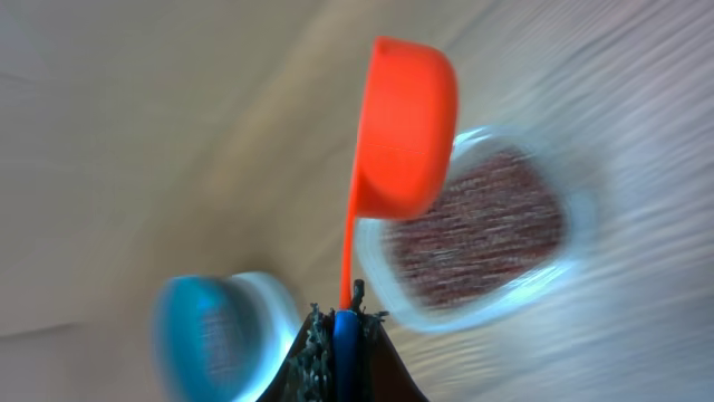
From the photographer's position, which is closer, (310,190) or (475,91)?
(475,91)

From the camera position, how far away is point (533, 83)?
29.8cm

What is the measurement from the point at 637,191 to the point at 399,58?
0.801 feet

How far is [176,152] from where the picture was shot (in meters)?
0.56

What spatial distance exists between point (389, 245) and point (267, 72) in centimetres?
31.5

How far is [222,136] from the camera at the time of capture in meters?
0.55

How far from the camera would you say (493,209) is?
283 millimetres

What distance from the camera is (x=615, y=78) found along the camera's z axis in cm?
26.5

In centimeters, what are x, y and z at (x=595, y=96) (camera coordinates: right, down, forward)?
(18.3, -7.8, 27.2)

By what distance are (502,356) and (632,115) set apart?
0.705ft

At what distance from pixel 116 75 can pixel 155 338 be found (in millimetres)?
489

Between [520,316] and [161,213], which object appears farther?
[161,213]

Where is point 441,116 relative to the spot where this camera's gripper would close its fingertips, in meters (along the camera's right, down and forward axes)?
(0.025, -0.058, 0.008)

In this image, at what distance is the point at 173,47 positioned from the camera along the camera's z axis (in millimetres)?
412

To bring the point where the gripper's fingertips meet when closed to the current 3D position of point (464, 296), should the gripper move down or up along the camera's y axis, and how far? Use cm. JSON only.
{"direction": "down", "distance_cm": 4.1}

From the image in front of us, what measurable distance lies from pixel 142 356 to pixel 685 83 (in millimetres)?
874

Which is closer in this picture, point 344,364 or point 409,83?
point 344,364

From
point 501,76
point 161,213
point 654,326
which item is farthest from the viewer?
point 161,213

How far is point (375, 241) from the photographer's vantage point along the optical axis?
31.3 cm

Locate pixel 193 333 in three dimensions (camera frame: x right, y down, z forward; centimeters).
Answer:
(-22.1, 18.4, 49.8)

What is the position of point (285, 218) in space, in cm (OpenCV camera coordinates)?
(-8.9, 2.4, 47.1)

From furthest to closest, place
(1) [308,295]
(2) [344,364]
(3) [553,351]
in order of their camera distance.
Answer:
(1) [308,295], (3) [553,351], (2) [344,364]

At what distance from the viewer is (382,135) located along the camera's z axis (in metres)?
0.10

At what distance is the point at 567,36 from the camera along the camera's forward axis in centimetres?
28.3

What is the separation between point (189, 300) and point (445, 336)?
0.34 m

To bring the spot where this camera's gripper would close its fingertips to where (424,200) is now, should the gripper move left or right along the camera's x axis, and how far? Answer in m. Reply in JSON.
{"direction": "right", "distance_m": 0.022}

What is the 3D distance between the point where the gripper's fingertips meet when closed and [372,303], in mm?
302
